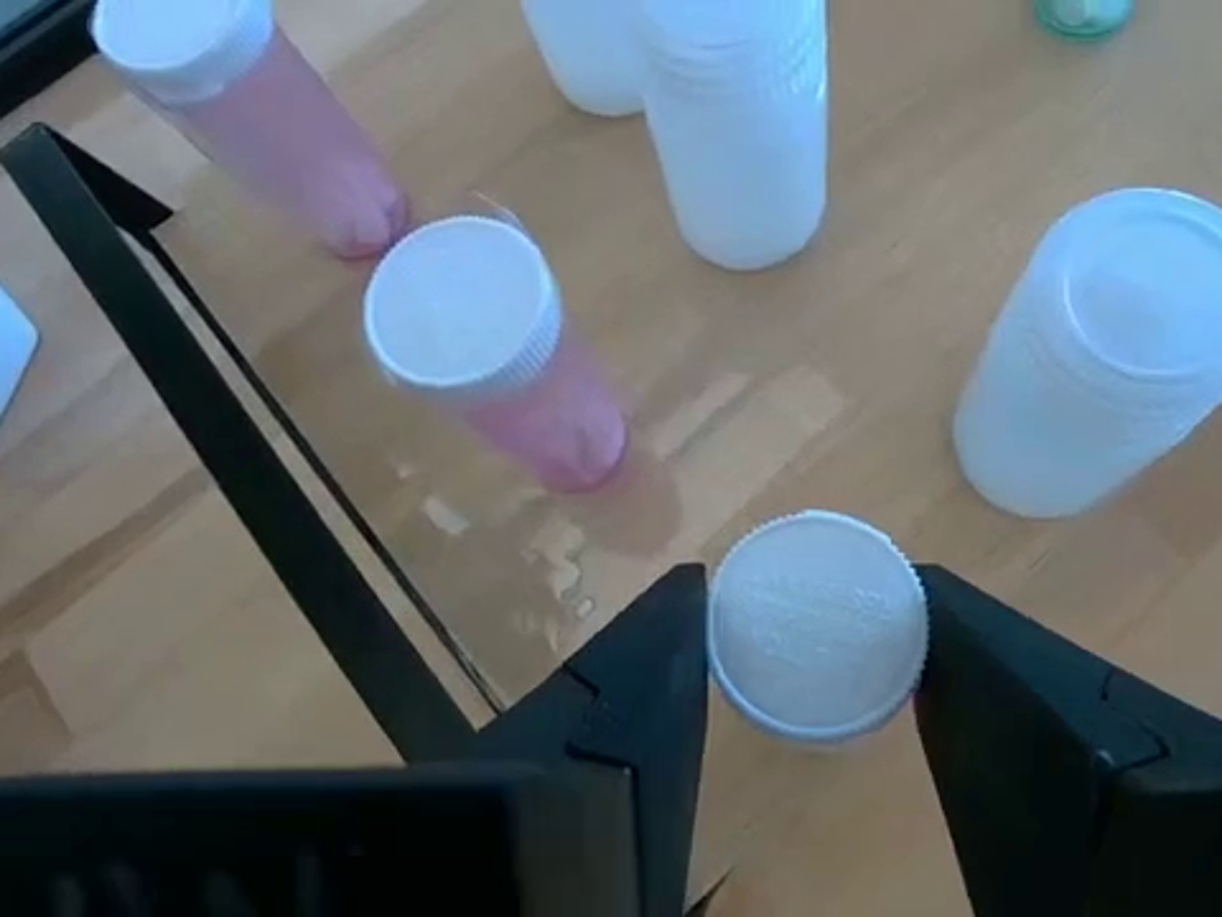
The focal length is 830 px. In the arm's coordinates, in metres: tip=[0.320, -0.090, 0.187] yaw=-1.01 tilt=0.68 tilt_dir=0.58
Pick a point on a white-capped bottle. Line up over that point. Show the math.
White-capped bottle: pixel (818, 625)
Where the gripper would land: (807, 610)
Error right in the image: about 0.000 m
Error up in the image: about -0.004 m
Image right, in the arm's axes = (cos(yaw), sin(yaw)) = (cos(-1.01), sin(-1.01)) = (0.532, -0.847)
Image up, in the arm's axes = (-sin(yaw), cos(yaw)) = (0.847, 0.532)
Move = error right * image right + error up * image up = 0.000 * (0.532, -0.847) + (-0.004) * (0.847, 0.532) = (-0.003, -0.002) m
Target = tip + move = (0.320, -0.090) + (-0.003, -0.002) = (0.317, -0.092) m
Distance to move = sqrt((-0.003)^2 + (-0.002)^2) = 0.004 m
Lined up to begin with (within 0.02 m)? 0.004 < 0.02, so yes
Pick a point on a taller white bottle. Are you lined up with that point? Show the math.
Taller white bottle: pixel (737, 115)
Where the gripper would land: (807, 610)
Error right in the image: about -0.009 m
Error up in the image: about 0.082 m
Image right, in the arm's axes = (cos(yaw), sin(yaw)) = (cos(-1.01), sin(-1.01)) = (0.532, -0.847)
Image up, in the arm's axes = (-sin(yaw), cos(yaw)) = (0.847, 0.532)
Move = error right * image right + error up * image up = -0.009 * (0.532, -0.847) + 0.082 * (0.847, 0.532) = (0.065, 0.051) m
Target = tip + move = (0.320, -0.090) + (0.065, 0.051) = (0.385, -0.039) m
Distance to move = sqrt(0.065^2 + 0.051^2) = 0.083 m
Lined up (within 0.02 m)? 0.083 >= 0.02, so no
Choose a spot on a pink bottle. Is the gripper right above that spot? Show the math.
Pink bottle: pixel (500, 352)
Where the gripper would land: (807, 610)
Error right in the image: about -0.041 m
Error up in the image: about 0.033 m
Image right, in the arm's axes = (cos(yaw), sin(yaw)) = (cos(-1.01), sin(-1.01)) = (0.532, -0.847)
Image up, in the arm's axes = (-sin(yaw), cos(yaw)) = (0.847, 0.532)
Move = error right * image right + error up * image up = -0.041 * (0.532, -0.847) + 0.033 * (0.847, 0.532) = (0.006, 0.052) m
Target = tip + move = (0.320, -0.090) + (0.006, 0.052) = (0.326, -0.038) m
Distance to move = sqrt(0.006^2 + 0.052^2) = 0.052 m
Lined up (within 0.02 m)? 0.052 >= 0.02, so no
